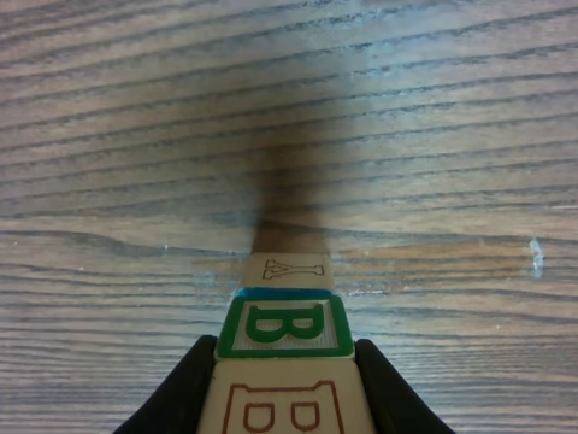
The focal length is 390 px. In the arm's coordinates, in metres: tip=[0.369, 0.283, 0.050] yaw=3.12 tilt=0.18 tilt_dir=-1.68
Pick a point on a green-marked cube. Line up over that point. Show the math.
Green-marked cube: pixel (292, 324)
Going straight down, the gripper lands at: (295, 271)
Offset right in the picture ≈ -0.001 m
Offset up in the picture ≈ 0.010 m (measured in the arm's xy plane; from this camera angle, the point appears below the landing spot)
Picture right, in the arm's axes = (cos(yaw), sin(yaw)) = (cos(3.12), sin(3.12)) = (-1.000, 0.022)
Picture up, in the arm's axes = (-sin(yaw), cos(yaw)) = (-0.022, -1.000)
Move = offset right × picture right + offset up × picture up = -0.001 × (-1.000, 0.022) + 0.010 × (-0.022, -1.000) = (0.001, -0.010) m
New position = tip + move = (0.369, 0.283) + (0.001, -0.010) = (0.370, 0.273) m
Length of the move = √(0.001² + (-0.010)²) = 0.010 m
Lined up before moving (within 0.02 m)? 0.010 < 0.02, so yes
